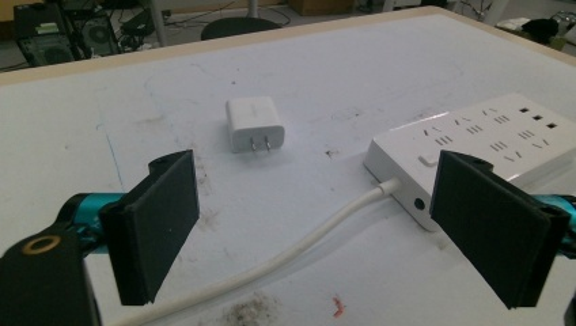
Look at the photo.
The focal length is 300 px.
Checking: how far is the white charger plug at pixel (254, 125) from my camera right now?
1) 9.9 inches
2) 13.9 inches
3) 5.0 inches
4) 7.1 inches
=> 1)
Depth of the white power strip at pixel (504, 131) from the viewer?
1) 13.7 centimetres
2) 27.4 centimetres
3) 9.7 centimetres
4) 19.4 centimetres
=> 2)
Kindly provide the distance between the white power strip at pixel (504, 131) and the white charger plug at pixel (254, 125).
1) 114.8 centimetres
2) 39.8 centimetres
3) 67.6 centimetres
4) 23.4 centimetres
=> 4)
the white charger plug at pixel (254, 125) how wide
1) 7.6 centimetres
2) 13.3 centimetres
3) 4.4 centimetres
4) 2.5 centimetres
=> 3)
